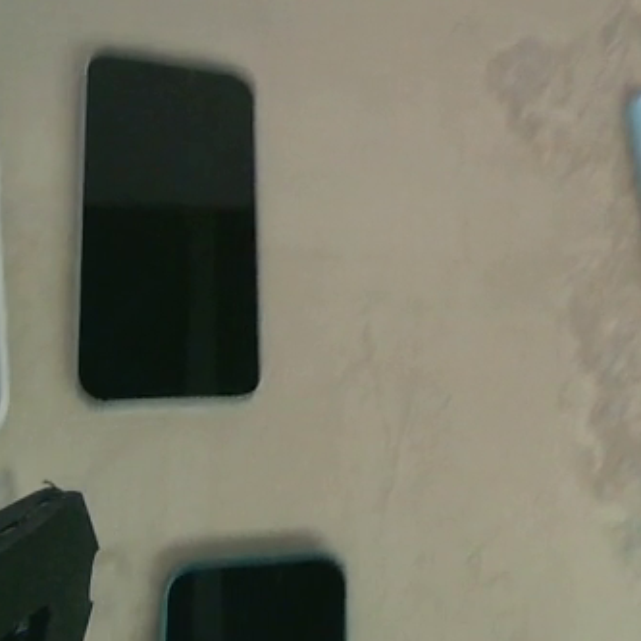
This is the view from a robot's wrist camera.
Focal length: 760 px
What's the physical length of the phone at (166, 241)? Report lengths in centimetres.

around 14.1 cm

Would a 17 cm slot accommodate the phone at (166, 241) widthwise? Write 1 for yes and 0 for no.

1

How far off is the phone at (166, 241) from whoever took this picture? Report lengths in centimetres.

around 30.2 cm

